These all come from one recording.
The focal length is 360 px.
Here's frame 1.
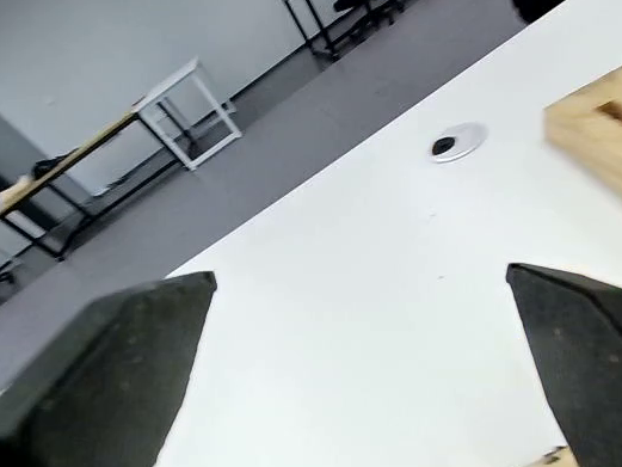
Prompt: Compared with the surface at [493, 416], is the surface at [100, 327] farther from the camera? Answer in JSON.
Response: {"answer": false}

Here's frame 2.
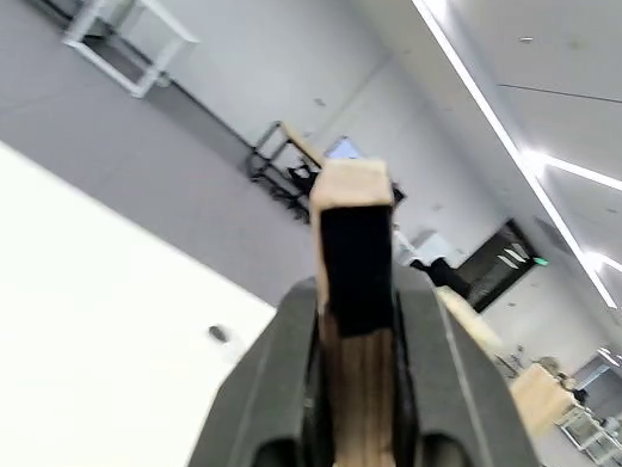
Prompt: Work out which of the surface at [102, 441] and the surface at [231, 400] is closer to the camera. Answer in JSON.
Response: {"answer": "surface at [231, 400]"}

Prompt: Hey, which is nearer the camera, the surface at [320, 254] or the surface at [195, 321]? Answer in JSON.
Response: {"answer": "surface at [320, 254]"}

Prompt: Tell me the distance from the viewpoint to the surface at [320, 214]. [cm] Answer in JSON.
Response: {"answer_cm": 6.1}

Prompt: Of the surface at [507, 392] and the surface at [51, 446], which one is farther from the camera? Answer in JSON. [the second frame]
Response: {"answer": "surface at [51, 446]"}

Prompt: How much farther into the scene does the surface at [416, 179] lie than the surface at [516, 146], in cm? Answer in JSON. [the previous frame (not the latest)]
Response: {"answer_cm": 5.1}

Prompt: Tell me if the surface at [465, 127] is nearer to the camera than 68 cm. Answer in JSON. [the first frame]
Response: {"answer": true}

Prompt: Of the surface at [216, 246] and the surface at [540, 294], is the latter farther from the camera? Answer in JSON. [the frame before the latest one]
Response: {"answer": false}

